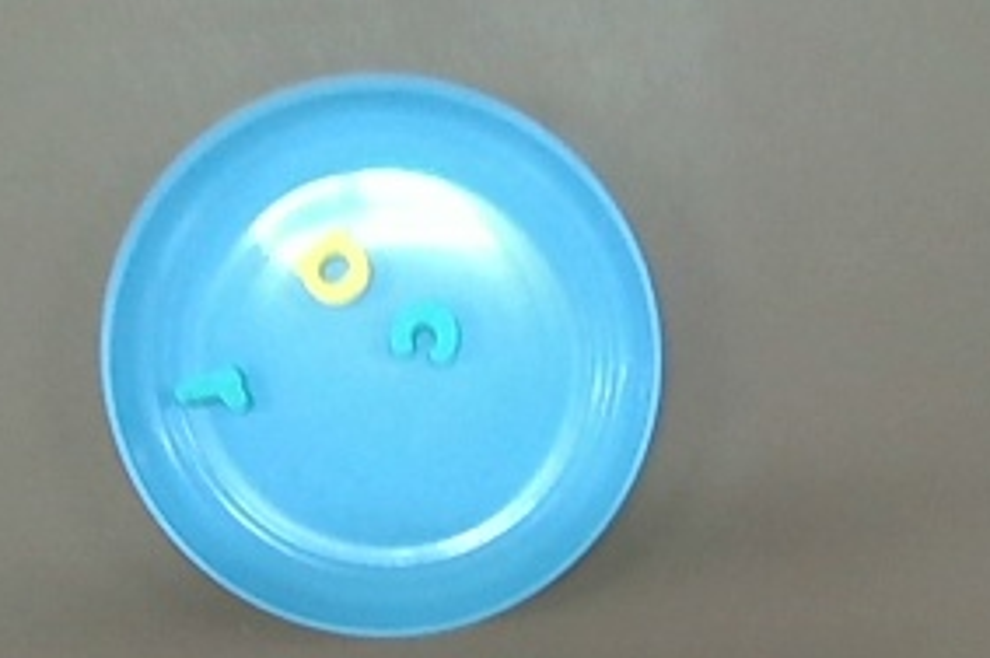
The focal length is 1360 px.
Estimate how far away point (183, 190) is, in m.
0.47
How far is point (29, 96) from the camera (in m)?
0.48
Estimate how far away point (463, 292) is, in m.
0.49
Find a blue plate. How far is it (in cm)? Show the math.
Location: (383, 362)
Edges: (381, 78), (381, 635)
Apparent size = 635 - 78 = 557 px
Real size ≈ 19.7 cm
Distance from the camera = focal length * real size / apparent size = 1360 * 19.7 / 557 = 48.1 cm
